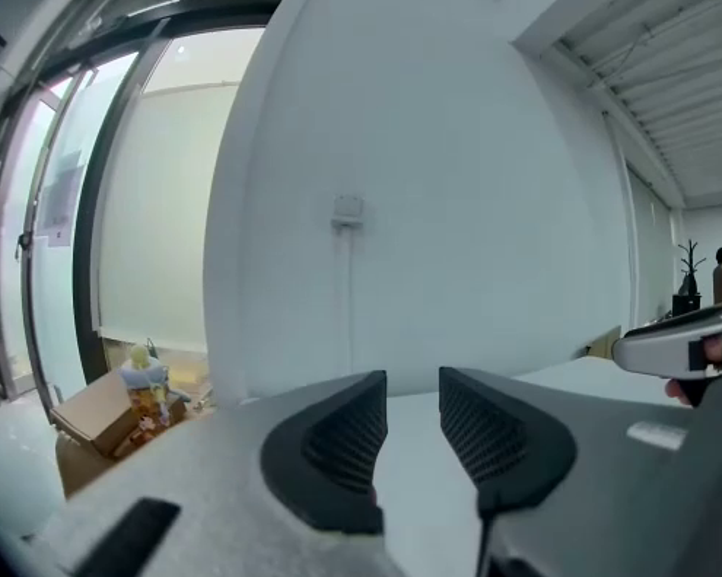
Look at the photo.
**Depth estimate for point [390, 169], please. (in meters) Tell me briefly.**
Point [390, 169] sits 0.586 meters from the camera.

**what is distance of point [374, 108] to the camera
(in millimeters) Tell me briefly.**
The distance between the lens and point [374, 108] is 558 millimeters.

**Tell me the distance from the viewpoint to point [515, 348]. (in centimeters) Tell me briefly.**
The depth of point [515, 348] is 67.5 centimeters.

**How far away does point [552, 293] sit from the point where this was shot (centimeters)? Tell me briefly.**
Relative to the camera, point [552, 293] sits at a depth of 69.5 centimeters.

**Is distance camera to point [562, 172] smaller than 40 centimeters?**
no

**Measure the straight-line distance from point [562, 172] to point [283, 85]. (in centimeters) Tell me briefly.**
The direct distance between point [562, 172] and point [283, 85] works out to 122.7 centimeters.

